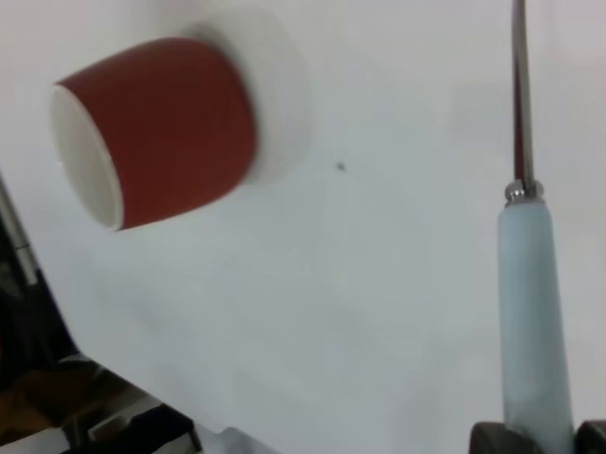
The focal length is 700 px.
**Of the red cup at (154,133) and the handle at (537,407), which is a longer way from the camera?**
red cup

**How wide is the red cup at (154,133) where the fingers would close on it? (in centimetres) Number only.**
10.9

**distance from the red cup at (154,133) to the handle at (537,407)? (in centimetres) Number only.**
26.3

